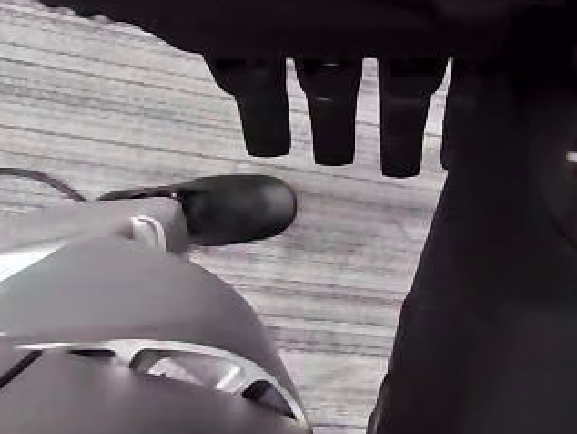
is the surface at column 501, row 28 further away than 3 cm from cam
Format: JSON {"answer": true}
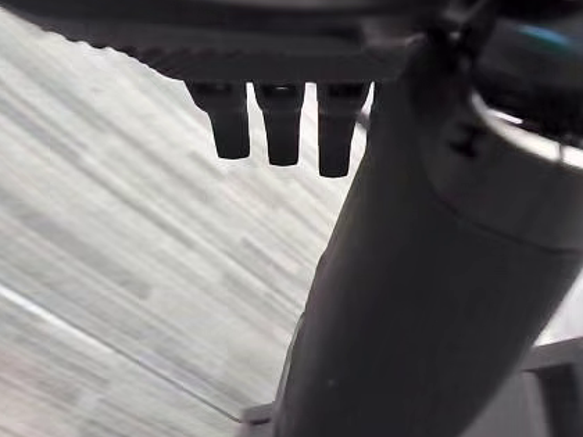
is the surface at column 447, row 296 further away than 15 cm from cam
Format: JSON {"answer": false}
